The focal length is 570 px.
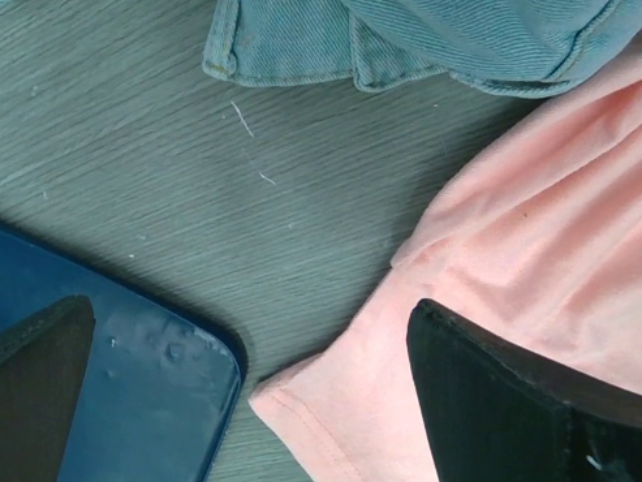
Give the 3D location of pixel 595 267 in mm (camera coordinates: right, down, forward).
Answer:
(101, 10, 221)

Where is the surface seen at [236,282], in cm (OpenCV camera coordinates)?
(-3.9, 1.9, 25.4)

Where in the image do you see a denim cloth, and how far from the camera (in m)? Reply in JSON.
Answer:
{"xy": [440, 0], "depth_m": 0.145}

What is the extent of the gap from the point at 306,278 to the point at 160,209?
0.073m

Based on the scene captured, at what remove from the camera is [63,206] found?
25.6cm

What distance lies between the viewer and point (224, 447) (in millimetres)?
287

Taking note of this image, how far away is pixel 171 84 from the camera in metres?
0.229

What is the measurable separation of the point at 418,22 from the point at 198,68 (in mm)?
100

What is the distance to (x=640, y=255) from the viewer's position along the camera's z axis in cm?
21.5

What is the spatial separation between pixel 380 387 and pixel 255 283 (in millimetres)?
72

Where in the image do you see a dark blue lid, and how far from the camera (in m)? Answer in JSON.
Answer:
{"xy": [102, 378], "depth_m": 0.282}

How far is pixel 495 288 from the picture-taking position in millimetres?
231

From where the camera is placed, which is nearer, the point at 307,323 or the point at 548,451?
the point at 548,451

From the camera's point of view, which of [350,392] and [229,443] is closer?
[350,392]

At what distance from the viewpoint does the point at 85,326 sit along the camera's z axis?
14.1 centimetres

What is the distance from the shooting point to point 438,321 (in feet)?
0.426

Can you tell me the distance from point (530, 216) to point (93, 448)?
25.3 centimetres

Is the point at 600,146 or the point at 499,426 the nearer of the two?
the point at 499,426

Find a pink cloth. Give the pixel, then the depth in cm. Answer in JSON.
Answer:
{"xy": [623, 248], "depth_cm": 21.7}

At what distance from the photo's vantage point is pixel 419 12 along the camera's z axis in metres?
0.150
